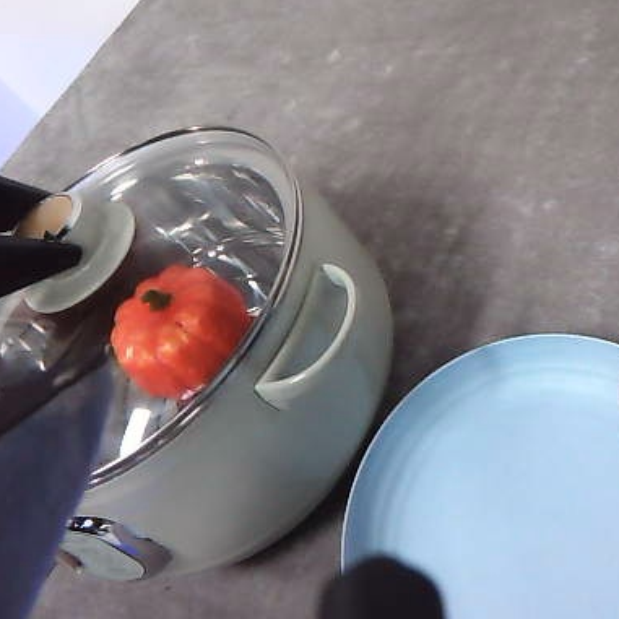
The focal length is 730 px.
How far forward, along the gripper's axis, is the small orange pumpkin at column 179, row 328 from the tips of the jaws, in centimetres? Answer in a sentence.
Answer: Along the tool axis, the small orange pumpkin at column 179, row 328 sits beyond the tool tip by 25.1cm.
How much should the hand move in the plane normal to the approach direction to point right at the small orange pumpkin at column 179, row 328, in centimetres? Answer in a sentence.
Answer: To line the gripper up with the small orange pumpkin at column 179, row 328 in its own frame, it should move 10.7cm left and 13.2cm down.
